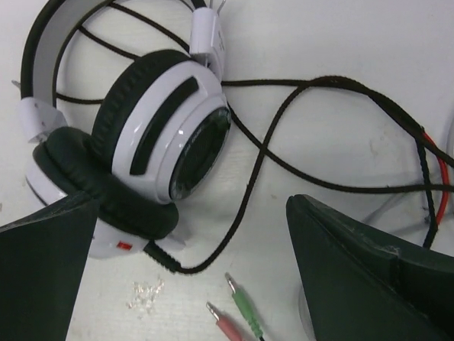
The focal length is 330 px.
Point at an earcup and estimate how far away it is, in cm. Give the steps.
Pixel: (67, 161)
Edge pixels: (47, 139), (165, 236)
Span in pixels = sqrt((165 - 47)^2 + (236 - 139)^2) = 153 px
Actual span: about 8.9 cm
Distance from the camera = focal length * actual span / span in pixels = 330 * 8.9 / 153 = 19.2 cm
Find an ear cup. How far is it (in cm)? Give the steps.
Pixel: (148, 67)
Edge pixels: (94, 150), (167, 50)
Span in pixels = sqrt((167 - 94)^2 + (150 - 50)^2) = 124 px
Actual span: about 7.1 cm
Distance from the camera = focal length * actual span / span in pixels = 330 * 7.1 / 124 = 18.9 cm
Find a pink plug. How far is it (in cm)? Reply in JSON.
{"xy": [224, 325], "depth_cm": 24.5}
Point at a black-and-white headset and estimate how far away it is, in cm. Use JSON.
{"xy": [139, 164], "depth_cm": 17.7}
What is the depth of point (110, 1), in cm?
27.7
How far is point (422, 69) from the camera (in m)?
0.235
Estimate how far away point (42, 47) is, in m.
0.254
